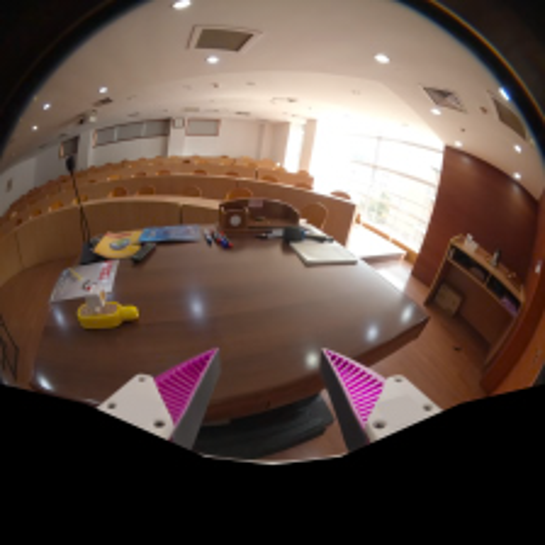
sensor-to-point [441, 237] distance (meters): 2.66
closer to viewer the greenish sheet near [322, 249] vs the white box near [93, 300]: white box
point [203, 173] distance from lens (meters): 3.66
